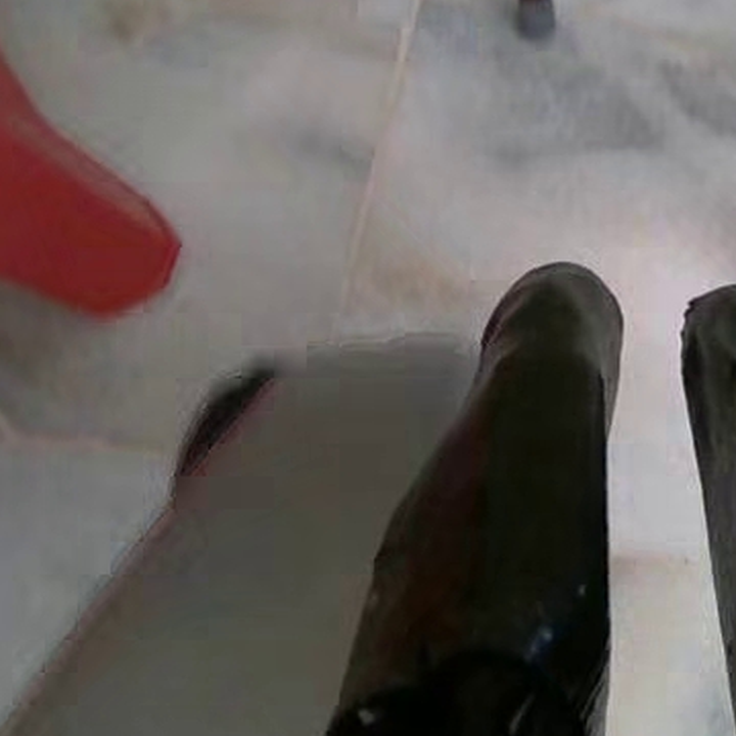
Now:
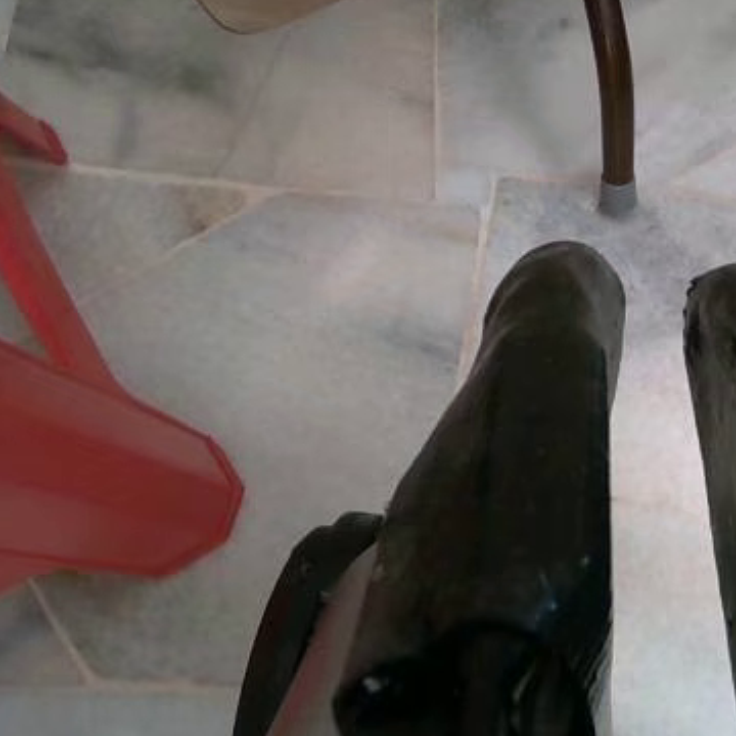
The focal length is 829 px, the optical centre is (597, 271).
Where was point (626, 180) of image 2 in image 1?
[543, 4]
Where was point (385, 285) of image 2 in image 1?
[304, 96]
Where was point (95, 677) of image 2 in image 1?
[18, 433]
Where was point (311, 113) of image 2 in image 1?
out of view
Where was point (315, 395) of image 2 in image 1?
[232, 195]
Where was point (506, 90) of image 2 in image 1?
out of view
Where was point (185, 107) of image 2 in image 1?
out of view
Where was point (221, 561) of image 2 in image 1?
[137, 338]
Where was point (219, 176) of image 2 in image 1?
out of view
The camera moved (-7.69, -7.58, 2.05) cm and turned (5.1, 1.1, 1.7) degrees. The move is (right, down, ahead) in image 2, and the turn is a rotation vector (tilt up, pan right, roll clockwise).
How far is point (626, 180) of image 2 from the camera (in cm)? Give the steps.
Match in image 1: (543, 4)
Lens distortion: small
With the camera's turn undone = (543, 4) rotated by (-5.1, -1.1, -1.7) degrees = (522, 85)
Parallax in x = 522 − 626 = -104 px
Pixels from centre = 522 − 597 = -75 px
Depth = (focal length × move right − pixels from centre × move ahead) / parallax = (829 × (-7.69) − (-75) × 2.05) / (-104) = (-6375.01 − (-153.75)) / (-104) = -6221.26 / (-104) = 59.8 cm
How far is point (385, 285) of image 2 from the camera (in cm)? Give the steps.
Match in image 1: (304, 96)
Lens distortion: small
With the camera's turn undone = (304, 96) rotated by (-5.1, -1.1, -1.7) degrees = (286, 180)
Parallax in y = 180 − 285 = -105 px
Pixels from centre = 180 − 271 = -91 px
Depth = (focal length × move down − pixels from centre × move ahead) / parallax = (829 × (-7.58) − (-91) × 2.05) / (-105) = (-6283.82 − (-186.55)) / (-105) = -6097.27 / (-105) = 58.1 cm
